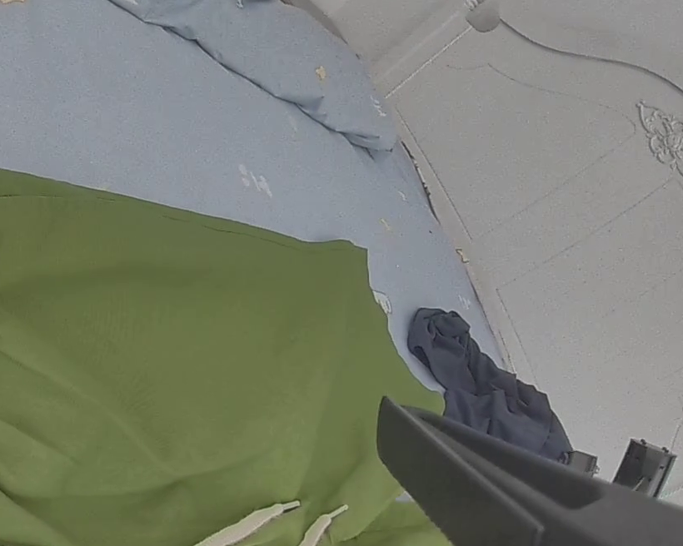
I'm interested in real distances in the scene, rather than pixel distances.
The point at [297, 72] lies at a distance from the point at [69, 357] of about 607 millimeters.
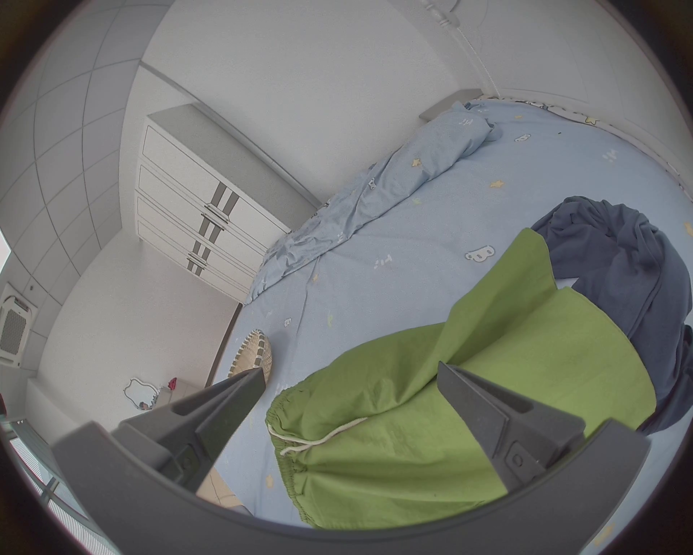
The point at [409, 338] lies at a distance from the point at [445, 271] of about 154 millimeters.
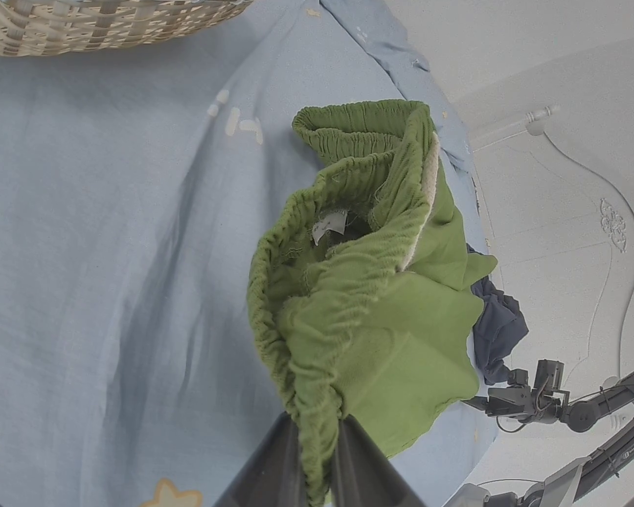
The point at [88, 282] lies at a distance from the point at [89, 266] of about 7 millimeters.
